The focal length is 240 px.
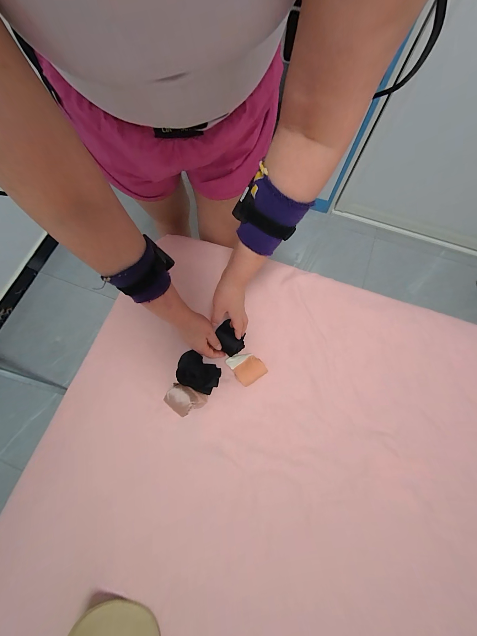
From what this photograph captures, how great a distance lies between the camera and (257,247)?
1.188 feet

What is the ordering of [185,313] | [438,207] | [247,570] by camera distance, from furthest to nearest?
[438,207]
[247,570]
[185,313]

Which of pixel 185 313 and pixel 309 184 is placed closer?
pixel 309 184

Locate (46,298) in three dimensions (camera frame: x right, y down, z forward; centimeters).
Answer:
(-93.7, -9.6, 118.6)

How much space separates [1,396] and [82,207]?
121.6 cm

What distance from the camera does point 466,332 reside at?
56.0 centimetres

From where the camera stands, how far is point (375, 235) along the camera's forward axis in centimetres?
128.1

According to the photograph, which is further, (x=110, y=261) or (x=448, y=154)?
(x=448, y=154)

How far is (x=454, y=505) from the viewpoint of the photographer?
47.4 centimetres

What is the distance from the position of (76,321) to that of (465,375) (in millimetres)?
1460

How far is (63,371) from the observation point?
3.605ft

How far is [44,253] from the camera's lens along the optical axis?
120.2 centimetres

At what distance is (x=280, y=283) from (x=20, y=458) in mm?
1302

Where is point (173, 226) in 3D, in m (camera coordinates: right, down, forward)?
(-0.203, -0.286, 0.759)

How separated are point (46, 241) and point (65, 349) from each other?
1.801ft

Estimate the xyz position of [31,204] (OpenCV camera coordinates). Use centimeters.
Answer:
(-21.1, -11.6, 24.8)

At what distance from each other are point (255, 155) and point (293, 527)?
759 millimetres

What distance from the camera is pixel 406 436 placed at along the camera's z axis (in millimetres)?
508

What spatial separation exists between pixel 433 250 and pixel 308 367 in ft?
3.842

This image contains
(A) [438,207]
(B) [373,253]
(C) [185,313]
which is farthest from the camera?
(B) [373,253]

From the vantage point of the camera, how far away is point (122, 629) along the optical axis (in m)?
0.408

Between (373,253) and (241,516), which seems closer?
(241,516)

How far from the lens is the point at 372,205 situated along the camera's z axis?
4.105 ft
